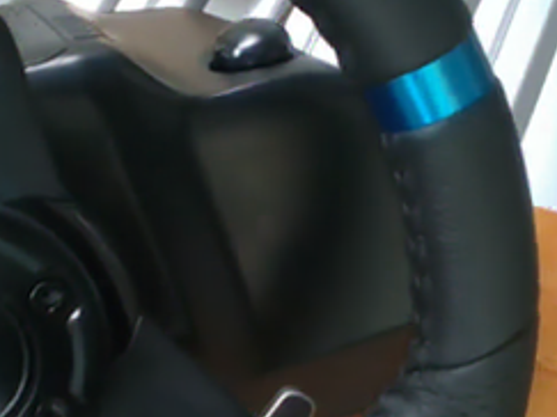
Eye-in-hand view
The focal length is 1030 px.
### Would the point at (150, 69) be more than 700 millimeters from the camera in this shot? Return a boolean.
False

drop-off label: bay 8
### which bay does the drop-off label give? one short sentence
The label gives bay 8.

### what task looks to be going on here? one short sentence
Probably something involving the steering wheel, but no clear action is visible.

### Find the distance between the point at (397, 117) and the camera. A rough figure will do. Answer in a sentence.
The point at (397, 117) sits about 206 millimeters away.

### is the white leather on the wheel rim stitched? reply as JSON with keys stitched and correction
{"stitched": true, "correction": "the rim covering is black, not white"}

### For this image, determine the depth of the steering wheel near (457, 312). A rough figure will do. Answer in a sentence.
The camera is 223 millimeters from the steering wheel near (457, 312).

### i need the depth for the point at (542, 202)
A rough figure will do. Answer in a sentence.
The point at (542, 202) sits about 437 millimeters away.

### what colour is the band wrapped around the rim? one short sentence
The band is blue.

